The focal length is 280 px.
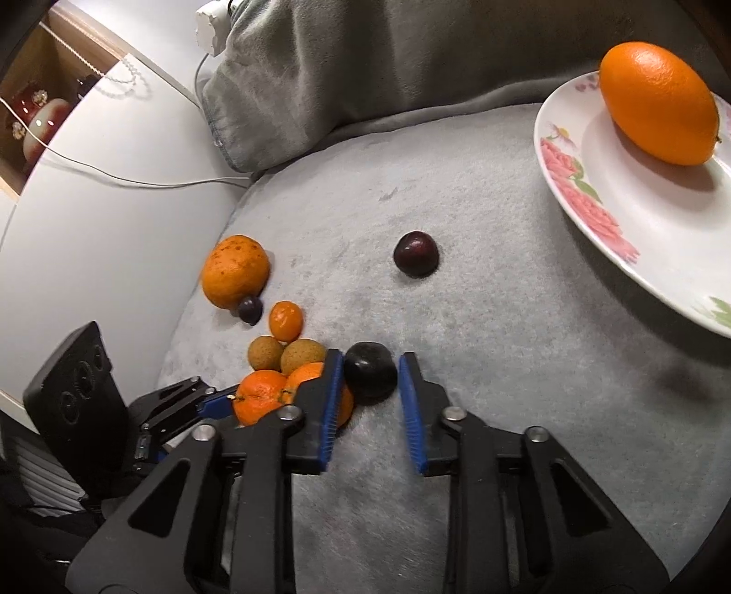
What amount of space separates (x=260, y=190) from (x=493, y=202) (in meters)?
0.358

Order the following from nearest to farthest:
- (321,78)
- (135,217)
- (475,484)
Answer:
(475,484) → (321,78) → (135,217)

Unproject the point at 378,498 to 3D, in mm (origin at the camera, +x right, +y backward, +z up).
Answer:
(5, -96, -90)

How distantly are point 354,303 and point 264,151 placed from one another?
1.009 ft

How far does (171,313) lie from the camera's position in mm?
364

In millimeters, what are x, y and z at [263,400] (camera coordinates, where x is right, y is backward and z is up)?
(-53, -129, -57)

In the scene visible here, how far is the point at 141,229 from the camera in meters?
0.315

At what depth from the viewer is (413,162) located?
19.5 centimetres

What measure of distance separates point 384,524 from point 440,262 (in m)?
0.128

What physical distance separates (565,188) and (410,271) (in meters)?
0.086

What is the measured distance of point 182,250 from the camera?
37.2cm

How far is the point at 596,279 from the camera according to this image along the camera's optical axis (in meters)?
0.087

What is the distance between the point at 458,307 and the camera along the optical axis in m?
0.123

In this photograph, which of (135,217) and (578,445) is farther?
(135,217)

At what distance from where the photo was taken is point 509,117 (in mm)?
157

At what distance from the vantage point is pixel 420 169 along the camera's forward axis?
187 millimetres

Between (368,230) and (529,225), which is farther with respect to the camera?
(368,230)
